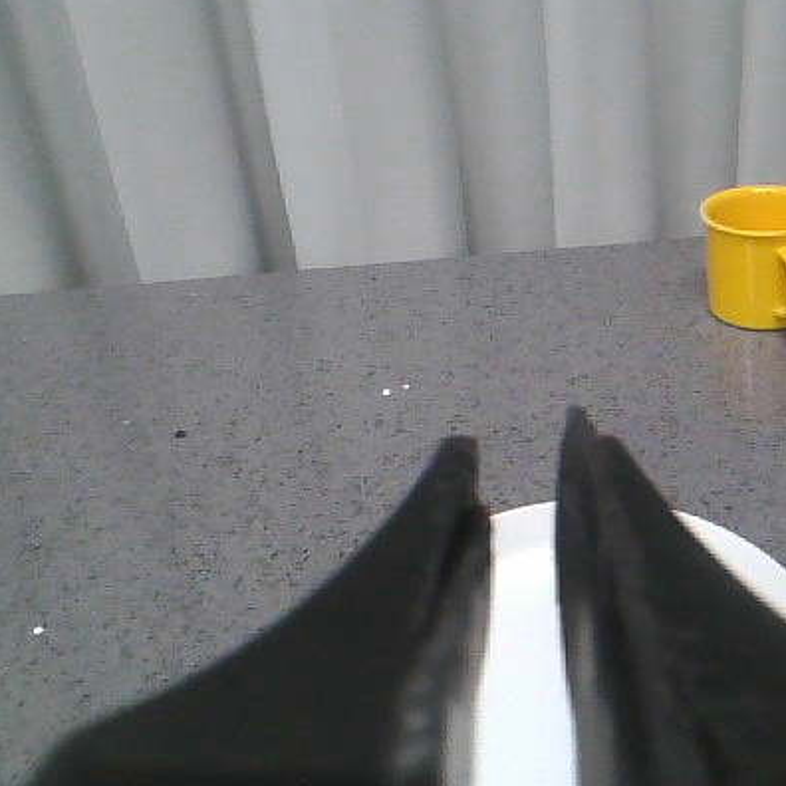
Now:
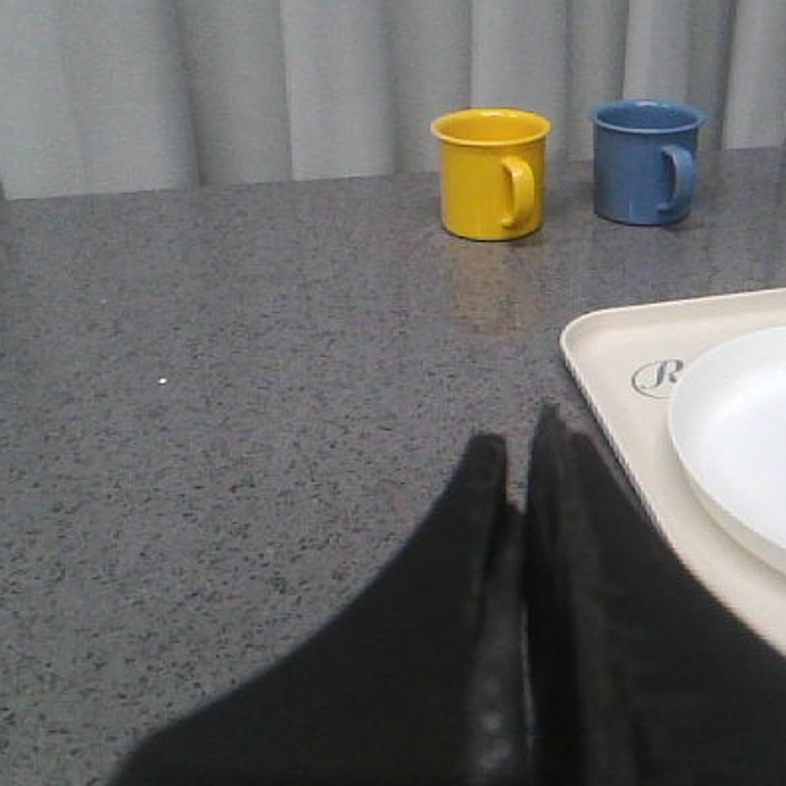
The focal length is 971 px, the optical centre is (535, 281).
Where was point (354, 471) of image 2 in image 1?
hidden
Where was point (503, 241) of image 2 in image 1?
[774, 331]
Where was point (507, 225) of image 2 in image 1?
[780, 316]
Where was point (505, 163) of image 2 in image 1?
[780, 254]
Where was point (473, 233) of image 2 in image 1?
[742, 321]
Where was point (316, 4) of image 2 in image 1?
[583, 78]
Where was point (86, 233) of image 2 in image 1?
[369, 309]
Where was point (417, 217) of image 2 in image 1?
[682, 296]
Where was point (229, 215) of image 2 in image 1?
[497, 290]
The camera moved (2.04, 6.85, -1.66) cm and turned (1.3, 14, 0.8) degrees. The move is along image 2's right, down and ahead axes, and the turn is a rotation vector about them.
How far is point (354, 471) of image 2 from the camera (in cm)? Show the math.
Same point in image 1: hidden, so can't triangulate
Depth ≈ 40.0 cm
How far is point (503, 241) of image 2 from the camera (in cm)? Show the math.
Same point in image 1: (774, 331)
Lens distortion: small
Without the rotation = (774, 331) rotated by (-1.3, -14, -0.8) degrees = (533, 350)
Parallax in y = 350 − 241 = 109 px
Pixels from centre = 350 − 281 = 69 px
Depth = (focal length × move down − pixels from centre × move ahead) ÷ parallax = (971 × 6.85 − 69 × (-1.66)) ÷ 109 = (6651.35 − (-114.54)) ÷ 109 = 6765.89 ÷ 109 = 62.1 cm
